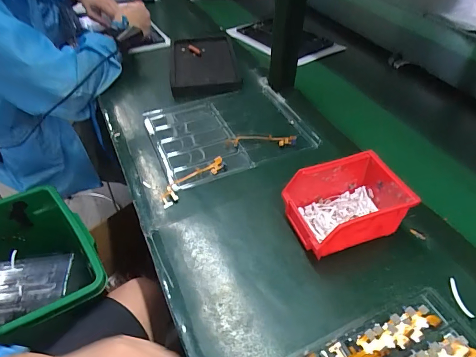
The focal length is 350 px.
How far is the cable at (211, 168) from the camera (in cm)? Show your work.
Edge pixels: (161, 201), (222, 159)
Physical span: about 11.7 cm
Span in pixels = sqrt((222 - 161)^2 + (201 - 159)^2) = 74 px
Depth = focal length * physical span / span in pixels = 350 * 11.7 / 74 = 55.3 cm
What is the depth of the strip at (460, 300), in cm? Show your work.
Edge pixels: (449, 278), (471, 318)
Physical span: about 5.4 cm
Span in pixels = sqrt((471 - 449)^2 + (318 - 278)^2) = 46 px
Depth = focal length * physical span / span in pixels = 350 * 5.4 / 46 = 41.1 cm
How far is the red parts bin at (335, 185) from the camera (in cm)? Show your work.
Edge pixels: (291, 226), (409, 186)
Physical span: about 16.7 cm
Span in pixels = sqrt((409 - 291)^2 + (226 - 186)^2) = 125 px
Depth = focal length * physical span / span in pixels = 350 * 16.7 / 125 = 46.8 cm
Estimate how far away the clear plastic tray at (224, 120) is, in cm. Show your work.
Edge pixels: (156, 154), (294, 110)
Physical span: about 27.2 cm
Span in pixels = sqrt((294 - 156)^2 + (154 - 110)^2) = 145 px
Depth = focal length * physical span / span in pixels = 350 * 27.2 / 145 = 65.7 cm
